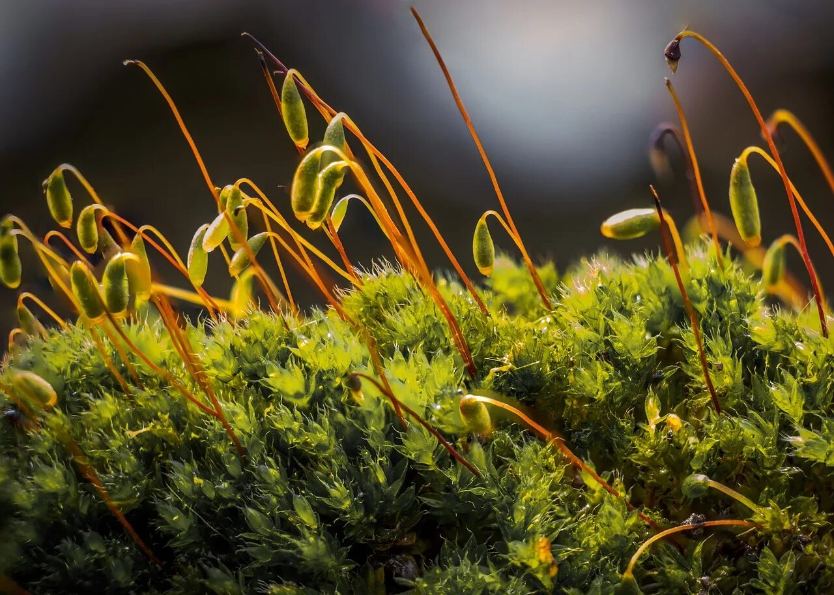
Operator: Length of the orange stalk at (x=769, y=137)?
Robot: 1.2 centimeters.
